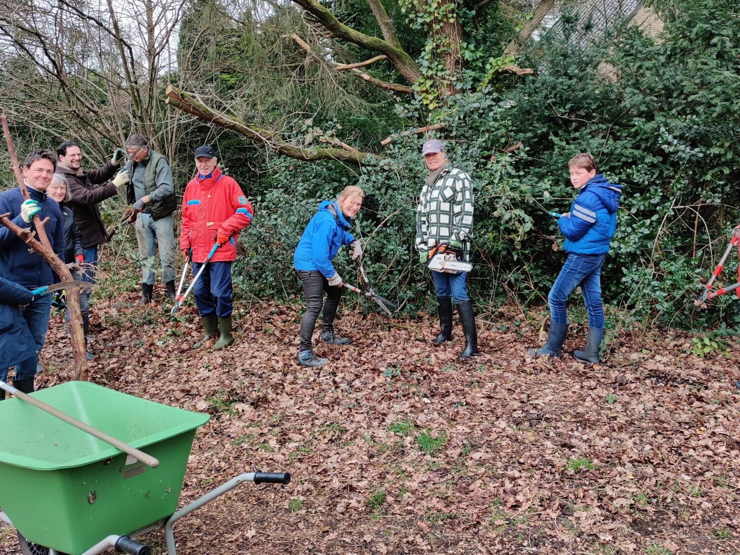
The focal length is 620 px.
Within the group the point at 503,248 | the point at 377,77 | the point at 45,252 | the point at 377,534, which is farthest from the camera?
the point at 377,77

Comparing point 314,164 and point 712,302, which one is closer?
point 712,302

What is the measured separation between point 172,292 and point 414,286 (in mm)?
2951

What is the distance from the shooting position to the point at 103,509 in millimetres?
2623

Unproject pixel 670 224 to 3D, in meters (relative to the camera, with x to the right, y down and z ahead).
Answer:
(3.12, -0.55, 6.31)

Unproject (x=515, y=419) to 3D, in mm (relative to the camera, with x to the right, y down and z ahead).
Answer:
(1099, 1075, 4630)

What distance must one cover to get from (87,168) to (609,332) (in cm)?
818

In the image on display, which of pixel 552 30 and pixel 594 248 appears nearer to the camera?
pixel 594 248

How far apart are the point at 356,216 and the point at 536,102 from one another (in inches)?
96.4

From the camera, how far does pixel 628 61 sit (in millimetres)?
6506

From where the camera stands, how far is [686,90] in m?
5.99

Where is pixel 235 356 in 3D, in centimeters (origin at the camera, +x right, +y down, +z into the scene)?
(-134, 79, 620)

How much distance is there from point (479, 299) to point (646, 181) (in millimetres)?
2196

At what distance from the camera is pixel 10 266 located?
4.51 meters

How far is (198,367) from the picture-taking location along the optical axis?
6033 millimetres

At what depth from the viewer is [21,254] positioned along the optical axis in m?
4.55

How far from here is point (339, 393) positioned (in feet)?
17.3

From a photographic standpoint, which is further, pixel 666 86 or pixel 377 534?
pixel 666 86

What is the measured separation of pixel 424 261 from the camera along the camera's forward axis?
614 centimetres

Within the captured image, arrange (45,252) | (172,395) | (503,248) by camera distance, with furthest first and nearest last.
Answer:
(503,248)
(172,395)
(45,252)

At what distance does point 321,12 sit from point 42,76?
388 centimetres

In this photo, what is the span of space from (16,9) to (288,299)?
474cm

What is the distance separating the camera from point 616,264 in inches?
267
